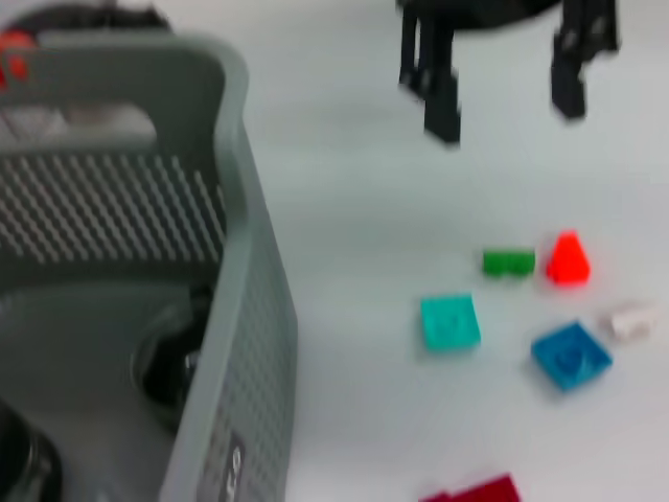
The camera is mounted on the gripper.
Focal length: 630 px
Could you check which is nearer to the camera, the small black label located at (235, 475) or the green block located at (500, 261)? The small black label
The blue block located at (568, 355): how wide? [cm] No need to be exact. About 3 cm
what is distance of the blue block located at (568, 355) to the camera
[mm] About 362 mm
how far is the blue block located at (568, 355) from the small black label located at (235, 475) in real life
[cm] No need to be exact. About 21 cm
